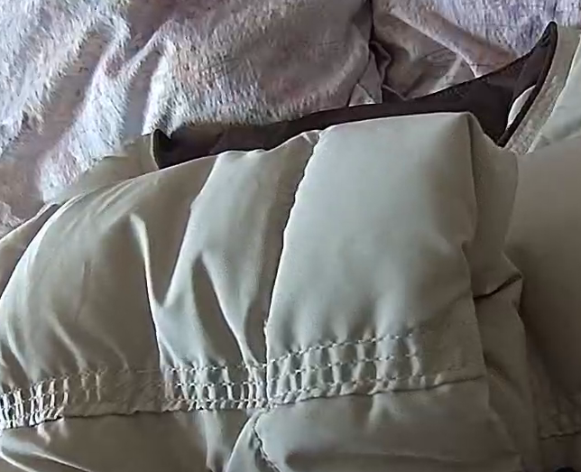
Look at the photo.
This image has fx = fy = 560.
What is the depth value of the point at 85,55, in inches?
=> 11.9
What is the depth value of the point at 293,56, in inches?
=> 10.6
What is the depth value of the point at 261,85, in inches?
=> 10.6
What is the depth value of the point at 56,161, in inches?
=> 13.9
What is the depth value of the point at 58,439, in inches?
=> 4.5
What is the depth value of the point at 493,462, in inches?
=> 3.3
